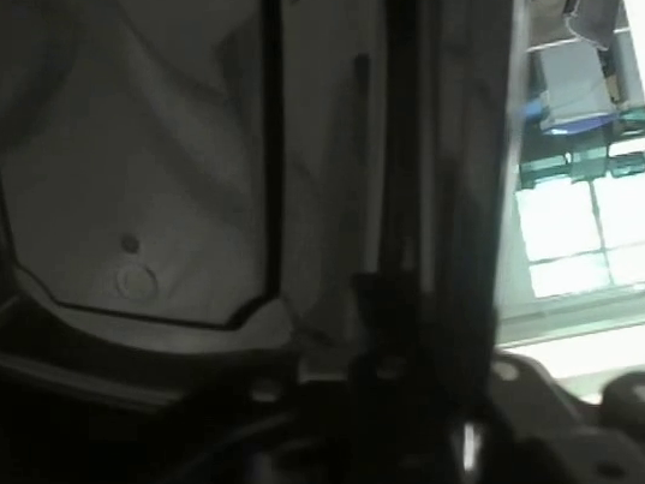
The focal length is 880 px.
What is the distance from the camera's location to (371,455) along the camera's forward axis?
101 mm

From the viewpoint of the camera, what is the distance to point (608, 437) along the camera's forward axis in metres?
0.108

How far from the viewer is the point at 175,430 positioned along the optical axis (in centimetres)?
11.0

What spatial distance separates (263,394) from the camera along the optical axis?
119mm

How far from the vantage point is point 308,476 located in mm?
124

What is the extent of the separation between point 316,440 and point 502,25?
0.196 feet

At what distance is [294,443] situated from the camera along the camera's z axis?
12.0cm

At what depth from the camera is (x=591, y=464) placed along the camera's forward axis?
0.333 feet

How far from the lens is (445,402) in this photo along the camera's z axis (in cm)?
12.7

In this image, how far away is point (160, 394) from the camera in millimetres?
205

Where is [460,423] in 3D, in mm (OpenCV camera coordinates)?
(18, 24, 120)

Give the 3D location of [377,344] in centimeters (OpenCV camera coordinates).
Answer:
(0.8, 1.6, 13.9)

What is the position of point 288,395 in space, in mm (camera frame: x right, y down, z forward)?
(-5, 21, 120)
